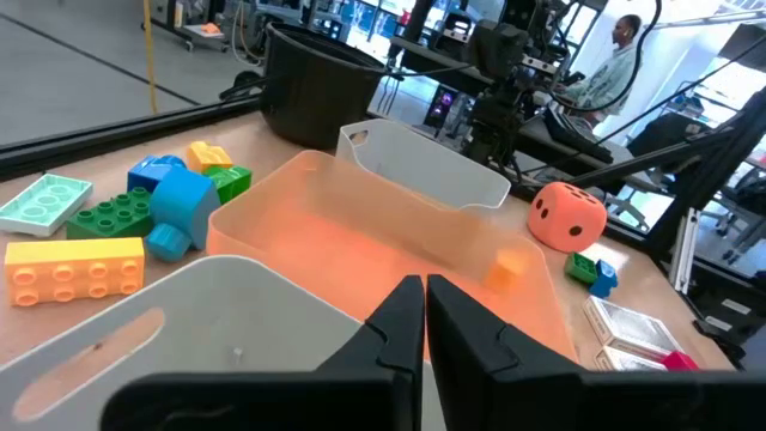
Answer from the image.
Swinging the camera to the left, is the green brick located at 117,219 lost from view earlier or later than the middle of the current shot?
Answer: later
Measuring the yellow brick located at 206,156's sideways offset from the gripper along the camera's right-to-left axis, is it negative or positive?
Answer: positive
